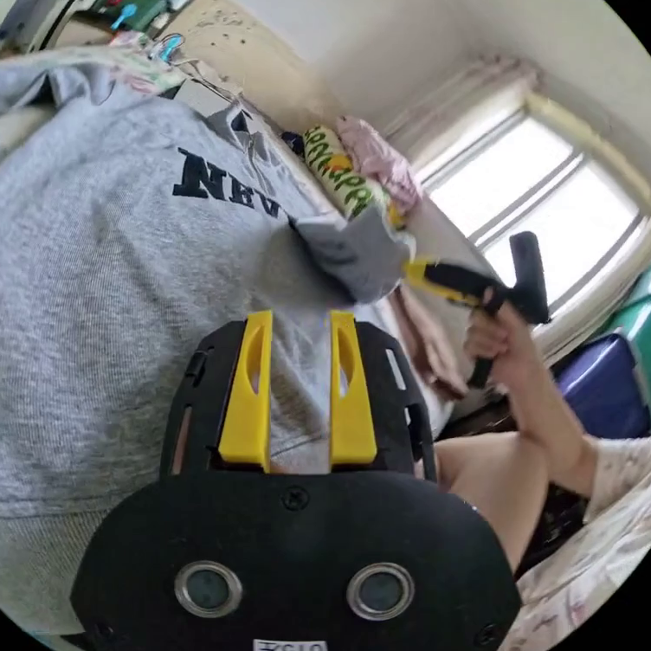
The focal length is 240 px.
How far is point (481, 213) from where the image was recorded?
169.6 centimetres

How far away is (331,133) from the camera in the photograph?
1.599 m

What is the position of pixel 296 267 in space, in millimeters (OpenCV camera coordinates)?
(-42, -86, 350)

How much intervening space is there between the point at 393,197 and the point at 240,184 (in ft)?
4.842

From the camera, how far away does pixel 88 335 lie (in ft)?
0.310

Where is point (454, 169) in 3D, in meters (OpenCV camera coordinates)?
(1.259, -1.436, 1.838)

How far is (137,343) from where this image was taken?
11.8cm

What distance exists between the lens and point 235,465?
0.062 m

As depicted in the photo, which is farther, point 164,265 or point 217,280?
point 217,280

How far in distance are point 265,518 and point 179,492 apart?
22 mm

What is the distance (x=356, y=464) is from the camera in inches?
2.54

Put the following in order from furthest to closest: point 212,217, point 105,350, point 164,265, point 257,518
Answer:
point 212,217 → point 164,265 → point 105,350 → point 257,518

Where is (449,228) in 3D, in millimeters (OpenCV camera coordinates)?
(928, -686, 1580)

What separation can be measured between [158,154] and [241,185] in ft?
0.507

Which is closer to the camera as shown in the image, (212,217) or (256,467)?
(256,467)

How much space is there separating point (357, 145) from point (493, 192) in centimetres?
127.6

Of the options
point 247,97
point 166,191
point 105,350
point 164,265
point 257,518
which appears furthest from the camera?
point 247,97

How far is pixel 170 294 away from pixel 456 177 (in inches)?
101.71

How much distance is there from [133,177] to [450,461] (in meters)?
0.622

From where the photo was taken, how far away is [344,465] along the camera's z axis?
0.065 metres

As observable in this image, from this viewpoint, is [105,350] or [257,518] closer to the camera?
[257,518]

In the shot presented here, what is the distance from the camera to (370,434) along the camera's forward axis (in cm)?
7.0

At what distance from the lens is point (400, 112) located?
181.7 centimetres
